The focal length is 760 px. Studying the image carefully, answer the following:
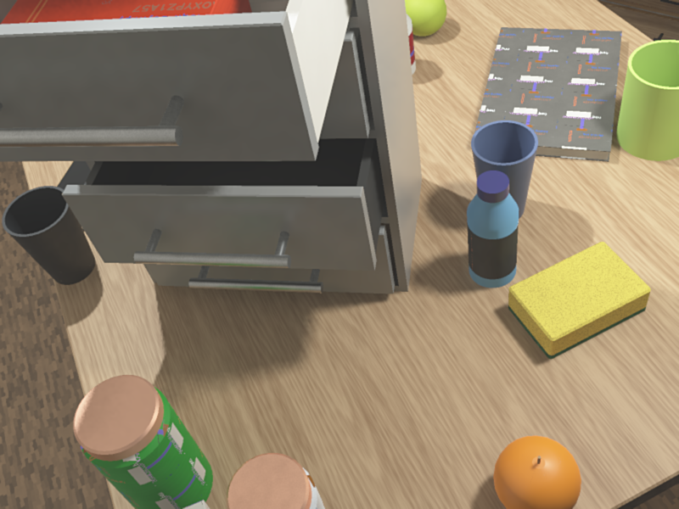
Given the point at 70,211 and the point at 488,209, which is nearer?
the point at 488,209

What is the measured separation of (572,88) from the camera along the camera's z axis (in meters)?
0.946

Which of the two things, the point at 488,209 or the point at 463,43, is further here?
the point at 463,43

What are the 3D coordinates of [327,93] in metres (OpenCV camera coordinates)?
(-0.008, -0.105, 0.493)

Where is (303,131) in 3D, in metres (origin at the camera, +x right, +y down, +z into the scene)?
(-0.021, -0.071, 0.442)

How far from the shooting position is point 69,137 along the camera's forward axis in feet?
1.399

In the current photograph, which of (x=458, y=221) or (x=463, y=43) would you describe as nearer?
(x=458, y=221)

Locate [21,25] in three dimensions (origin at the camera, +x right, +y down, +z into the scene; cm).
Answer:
(-17.8, -12.8, 42.5)

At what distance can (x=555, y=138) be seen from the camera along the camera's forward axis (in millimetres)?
895

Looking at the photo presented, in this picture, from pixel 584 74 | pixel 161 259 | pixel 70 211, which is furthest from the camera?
pixel 584 74

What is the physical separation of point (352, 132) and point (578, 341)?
30.3 cm

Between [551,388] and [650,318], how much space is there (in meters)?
0.127

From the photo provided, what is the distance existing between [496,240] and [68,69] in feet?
1.441

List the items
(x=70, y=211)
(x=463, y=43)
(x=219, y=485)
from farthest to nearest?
(x=463, y=43), (x=70, y=211), (x=219, y=485)

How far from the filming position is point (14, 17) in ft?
1.724

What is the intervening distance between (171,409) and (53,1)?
322 millimetres

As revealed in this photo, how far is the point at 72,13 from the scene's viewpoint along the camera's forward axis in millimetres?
517

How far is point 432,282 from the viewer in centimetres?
81.0

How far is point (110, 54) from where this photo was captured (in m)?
0.419

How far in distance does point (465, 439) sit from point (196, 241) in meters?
0.304

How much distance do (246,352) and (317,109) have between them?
1.256 ft

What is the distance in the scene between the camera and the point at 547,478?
1.950ft

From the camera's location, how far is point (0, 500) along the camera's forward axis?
168.6cm
